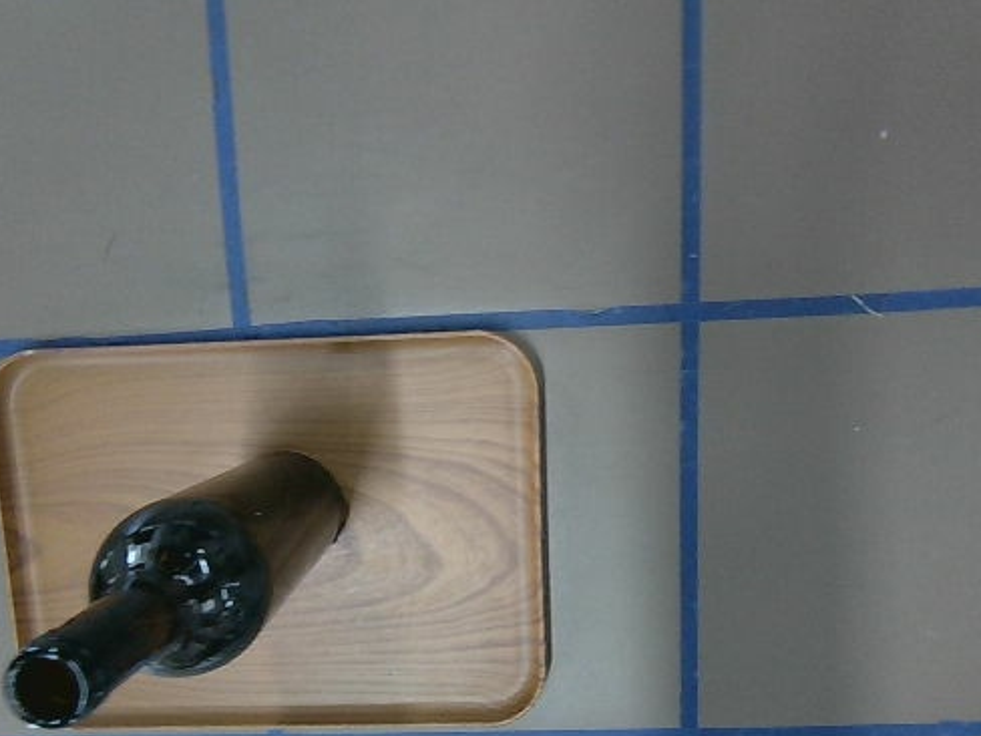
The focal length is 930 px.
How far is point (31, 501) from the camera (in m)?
0.543
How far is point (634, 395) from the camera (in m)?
0.506
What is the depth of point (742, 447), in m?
0.505
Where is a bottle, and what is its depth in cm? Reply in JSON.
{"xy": [189, 576], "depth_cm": 35.4}
